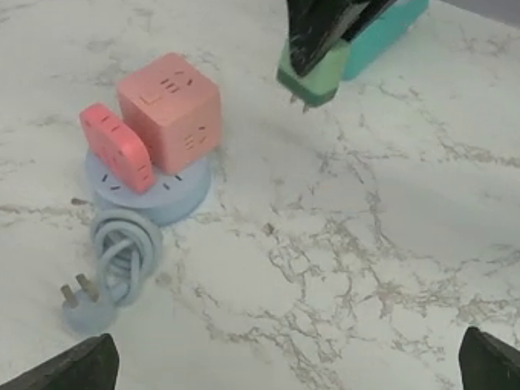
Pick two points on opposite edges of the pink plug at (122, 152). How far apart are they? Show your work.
Real size ≈ 7.2 cm
Opposite edges: (82, 112), (153, 183)
Size in pixels = √((153 - 82)² + (183 - 112)²) = 100 px
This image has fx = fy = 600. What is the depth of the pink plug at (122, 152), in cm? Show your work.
Distance = focal length × real size / size in pixels = 600 × 7.2 / 100 = 43.2 cm
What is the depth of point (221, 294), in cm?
47.6
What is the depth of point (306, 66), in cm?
38.1
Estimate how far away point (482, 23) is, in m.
0.644
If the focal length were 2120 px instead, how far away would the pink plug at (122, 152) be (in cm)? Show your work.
Distance = focal length × real size / size in pixels = 2120 × 7.2 / 100 = 152.6 cm
